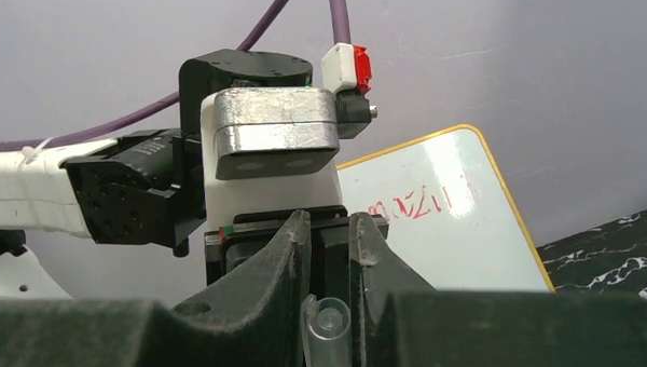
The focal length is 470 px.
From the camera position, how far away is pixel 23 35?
0.604m

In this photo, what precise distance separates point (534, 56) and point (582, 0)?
0.353 ft

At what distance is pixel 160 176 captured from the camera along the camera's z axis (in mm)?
283

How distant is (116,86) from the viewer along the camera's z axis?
2.073 ft

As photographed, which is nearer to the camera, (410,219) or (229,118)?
(229,118)

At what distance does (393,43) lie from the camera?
0.645m

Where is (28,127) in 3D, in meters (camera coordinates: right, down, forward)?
(-0.388, -0.074, 0.638)

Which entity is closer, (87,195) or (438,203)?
(87,195)

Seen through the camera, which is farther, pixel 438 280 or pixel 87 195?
pixel 438 280

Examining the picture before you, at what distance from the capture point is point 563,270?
2.149 feet

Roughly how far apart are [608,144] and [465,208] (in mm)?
345

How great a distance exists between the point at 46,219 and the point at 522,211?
65.9 cm

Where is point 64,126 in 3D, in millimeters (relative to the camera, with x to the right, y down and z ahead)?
(-344, -76, 641)

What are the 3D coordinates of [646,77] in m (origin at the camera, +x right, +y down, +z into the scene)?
(0.515, -0.169, 0.702)

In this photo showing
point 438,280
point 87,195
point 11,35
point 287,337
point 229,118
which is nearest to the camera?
point 287,337

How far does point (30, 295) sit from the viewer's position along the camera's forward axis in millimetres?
421

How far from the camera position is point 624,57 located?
68.8 cm

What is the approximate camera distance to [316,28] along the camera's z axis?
63.2cm

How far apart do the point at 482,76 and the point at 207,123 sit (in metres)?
0.584

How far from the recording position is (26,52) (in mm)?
610

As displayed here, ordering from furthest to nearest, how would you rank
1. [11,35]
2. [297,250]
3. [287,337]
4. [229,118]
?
[11,35] → [229,118] → [297,250] → [287,337]

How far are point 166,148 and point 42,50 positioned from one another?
1.397 feet

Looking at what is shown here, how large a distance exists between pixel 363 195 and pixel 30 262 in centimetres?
35.8
